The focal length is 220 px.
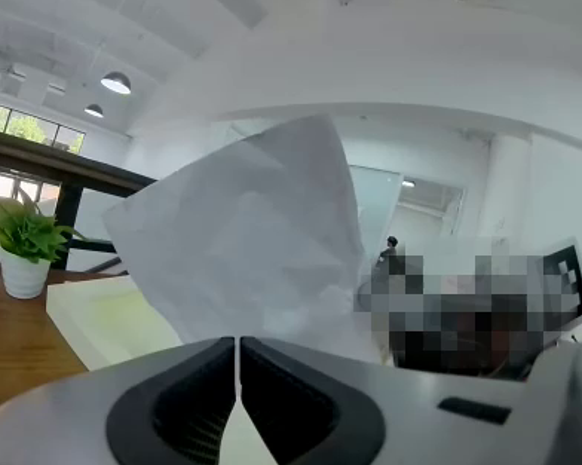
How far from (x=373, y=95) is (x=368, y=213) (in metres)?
2.091

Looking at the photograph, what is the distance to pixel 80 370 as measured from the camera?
0.200 meters

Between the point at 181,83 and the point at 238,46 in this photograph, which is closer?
the point at 238,46

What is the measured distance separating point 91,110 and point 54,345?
595.4cm

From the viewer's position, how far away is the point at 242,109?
2.622 metres

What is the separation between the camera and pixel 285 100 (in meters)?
2.315

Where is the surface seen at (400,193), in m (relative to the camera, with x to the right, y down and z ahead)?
(1.759, -0.605, 3.557)

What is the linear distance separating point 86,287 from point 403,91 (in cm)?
234.8

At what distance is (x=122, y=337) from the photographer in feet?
0.987

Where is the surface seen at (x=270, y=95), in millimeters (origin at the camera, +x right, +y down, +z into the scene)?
(-178, -1616, 2422)

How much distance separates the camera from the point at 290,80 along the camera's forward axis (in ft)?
7.584

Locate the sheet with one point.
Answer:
[238, 233]

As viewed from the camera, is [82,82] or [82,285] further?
[82,82]

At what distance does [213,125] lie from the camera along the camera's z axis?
10.602ft

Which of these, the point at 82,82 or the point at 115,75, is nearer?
the point at 115,75

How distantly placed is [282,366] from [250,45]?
12.696 ft

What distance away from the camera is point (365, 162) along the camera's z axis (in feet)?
12.144

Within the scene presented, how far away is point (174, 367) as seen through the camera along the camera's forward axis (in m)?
0.066
